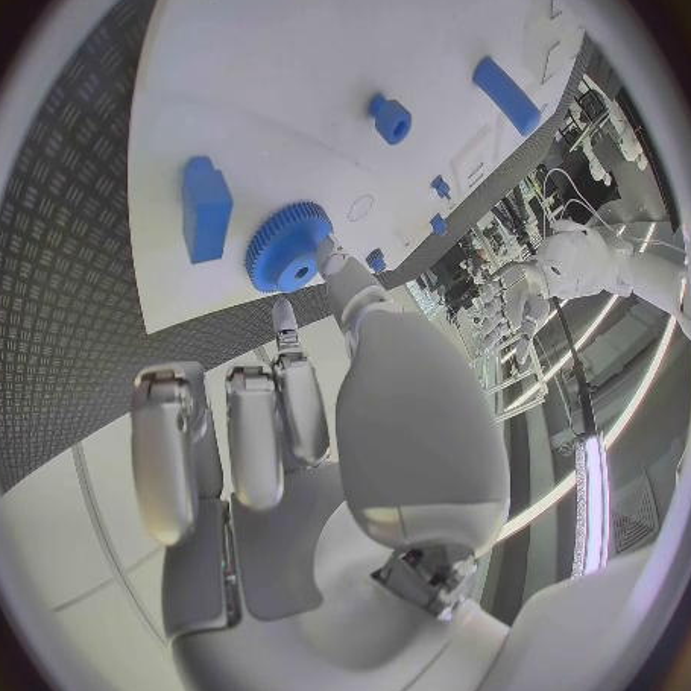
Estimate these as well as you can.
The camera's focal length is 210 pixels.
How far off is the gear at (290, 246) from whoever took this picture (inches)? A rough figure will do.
4
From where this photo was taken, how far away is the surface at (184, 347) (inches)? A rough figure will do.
6
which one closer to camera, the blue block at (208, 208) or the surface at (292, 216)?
blue block at (208, 208)
